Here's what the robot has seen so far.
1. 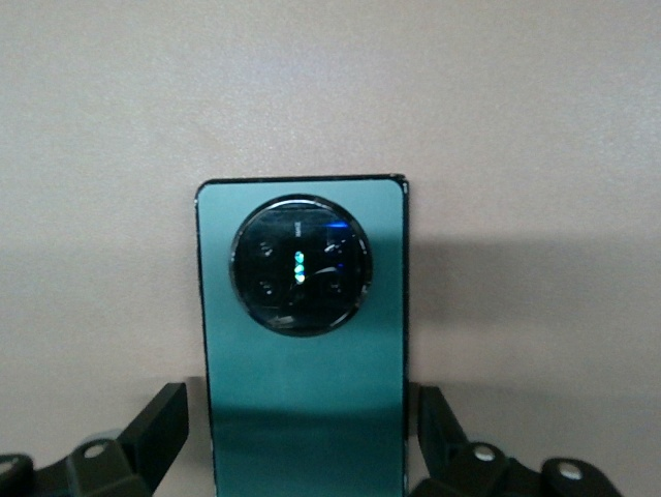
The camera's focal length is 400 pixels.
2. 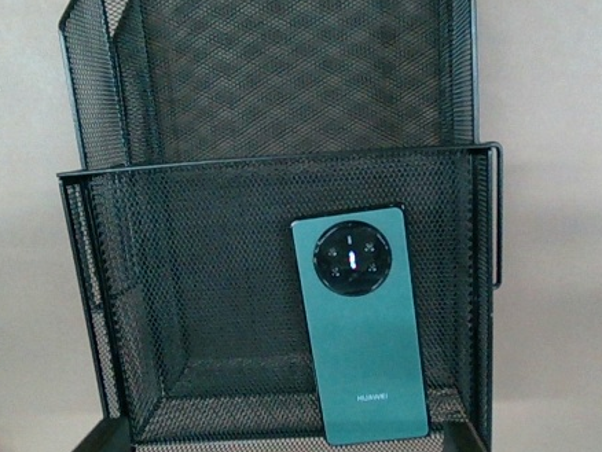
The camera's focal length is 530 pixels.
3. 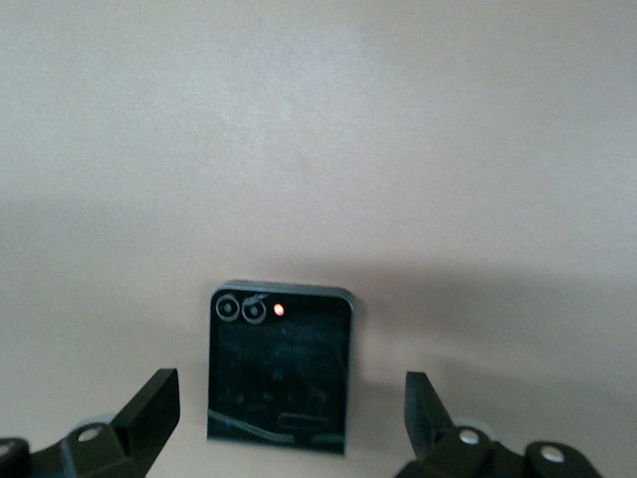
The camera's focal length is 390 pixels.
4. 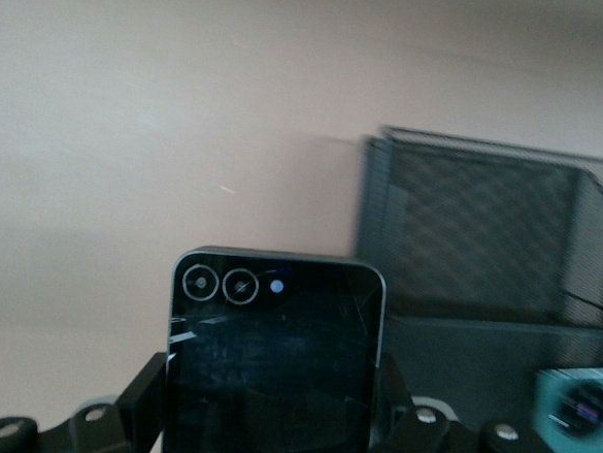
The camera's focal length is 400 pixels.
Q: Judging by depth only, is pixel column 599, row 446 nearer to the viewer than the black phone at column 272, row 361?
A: No.
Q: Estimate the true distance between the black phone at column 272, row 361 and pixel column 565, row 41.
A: Straight line: 46.6 centimetres.
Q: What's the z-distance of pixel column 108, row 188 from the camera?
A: Maybe 37.8 centimetres.
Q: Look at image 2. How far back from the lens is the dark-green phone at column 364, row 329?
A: Approximately 33.2 centimetres.
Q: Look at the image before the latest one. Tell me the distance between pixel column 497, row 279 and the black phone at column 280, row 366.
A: Roughly 11.3 centimetres in a straight line.
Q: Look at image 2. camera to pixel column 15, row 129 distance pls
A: That's 46.7 centimetres.
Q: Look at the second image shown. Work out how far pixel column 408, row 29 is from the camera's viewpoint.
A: Around 42.4 centimetres.
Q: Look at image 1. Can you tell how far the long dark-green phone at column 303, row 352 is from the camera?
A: Its depth is about 13.9 centimetres.
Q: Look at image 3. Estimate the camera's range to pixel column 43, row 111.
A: 20.6 centimetres, roughly.
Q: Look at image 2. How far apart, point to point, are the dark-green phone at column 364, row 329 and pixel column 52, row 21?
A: I'd say 35.6 centimetres.
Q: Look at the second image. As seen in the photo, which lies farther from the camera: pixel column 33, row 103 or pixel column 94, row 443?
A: Pixel column 33, row 103 is the farther one.
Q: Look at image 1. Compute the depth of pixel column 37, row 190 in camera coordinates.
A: Maybe 14.6 centimetres.
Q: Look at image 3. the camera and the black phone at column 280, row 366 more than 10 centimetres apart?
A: Yes.
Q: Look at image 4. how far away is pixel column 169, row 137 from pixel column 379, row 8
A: Roughly 24.2 centimetres.
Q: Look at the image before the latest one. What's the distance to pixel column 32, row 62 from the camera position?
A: Looks like 20.4 centimetres.
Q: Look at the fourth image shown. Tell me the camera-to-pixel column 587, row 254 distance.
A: Close to 41.4 centimetres.
